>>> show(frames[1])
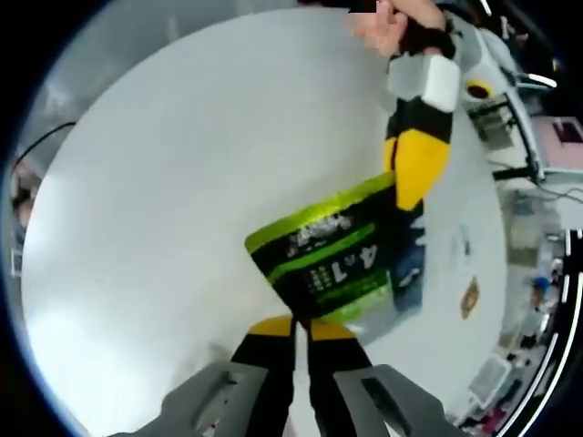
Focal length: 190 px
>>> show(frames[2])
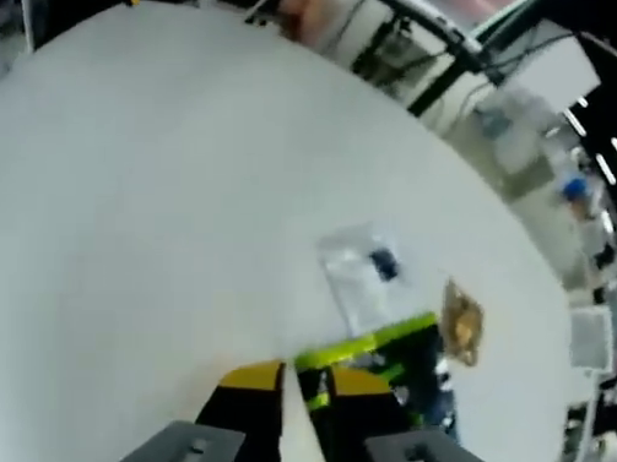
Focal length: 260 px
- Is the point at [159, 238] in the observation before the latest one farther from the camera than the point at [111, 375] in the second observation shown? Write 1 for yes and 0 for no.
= 1
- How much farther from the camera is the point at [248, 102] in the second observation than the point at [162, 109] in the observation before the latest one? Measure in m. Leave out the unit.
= 0.08
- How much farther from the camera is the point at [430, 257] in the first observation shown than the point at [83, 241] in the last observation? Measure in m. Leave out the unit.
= 0.09
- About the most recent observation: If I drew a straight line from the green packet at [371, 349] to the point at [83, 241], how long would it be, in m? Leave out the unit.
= 0.18
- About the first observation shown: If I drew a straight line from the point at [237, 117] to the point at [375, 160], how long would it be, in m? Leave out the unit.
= 0.13
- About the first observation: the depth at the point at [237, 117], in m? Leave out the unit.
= 0.13
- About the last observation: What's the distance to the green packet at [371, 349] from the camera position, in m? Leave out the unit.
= 0.14
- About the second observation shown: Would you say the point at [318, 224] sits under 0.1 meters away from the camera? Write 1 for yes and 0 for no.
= 0
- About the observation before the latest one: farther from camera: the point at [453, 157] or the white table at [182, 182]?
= point at [453, 157]
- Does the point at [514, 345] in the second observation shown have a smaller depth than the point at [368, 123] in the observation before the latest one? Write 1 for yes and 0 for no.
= 0
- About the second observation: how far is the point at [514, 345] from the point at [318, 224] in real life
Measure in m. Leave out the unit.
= 0.29
